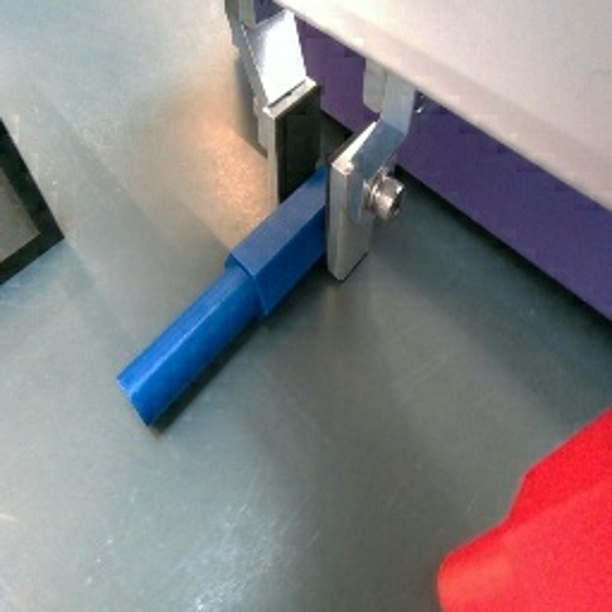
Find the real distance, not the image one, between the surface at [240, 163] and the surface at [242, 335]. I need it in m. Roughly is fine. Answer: Close to 0.07 meters.
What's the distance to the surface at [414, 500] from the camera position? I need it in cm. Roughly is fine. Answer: 11 centimeters or so.
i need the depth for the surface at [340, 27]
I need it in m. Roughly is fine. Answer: Approximately 0.08 meters.
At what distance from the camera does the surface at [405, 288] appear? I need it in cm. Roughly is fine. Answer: The camera is 14 centimeters from the surface at [405, 288].
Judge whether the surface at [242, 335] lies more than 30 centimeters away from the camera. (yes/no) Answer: no
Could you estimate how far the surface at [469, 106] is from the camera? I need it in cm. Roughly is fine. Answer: 7 centimeters, roughly.
